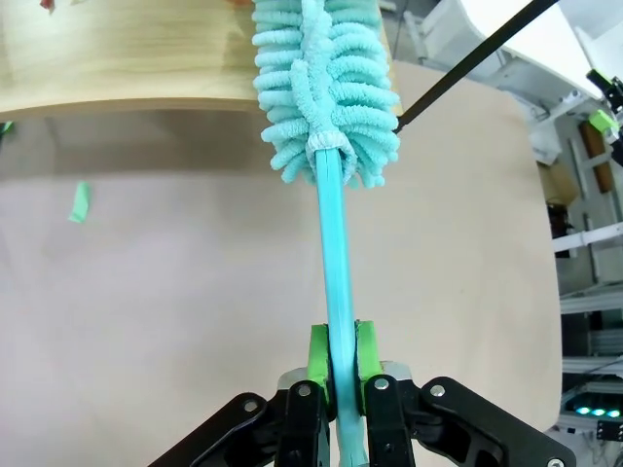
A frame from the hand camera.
* **point (373, 252)-the fluffy teal chenille duster near (327, 88) closer to camera:** fluffy teal chenille duster near (327, 88)
* **farther from viewpoint point (271, 268) vs point (70, 94):** point (271, 268)
* **distance camera to point (130, 272) (centimeters):** 30.5
* **estimated depth of point (174, 413) (centimeters):** 29.6
* **point (79, 109) depth value (centimeters):** 17.2
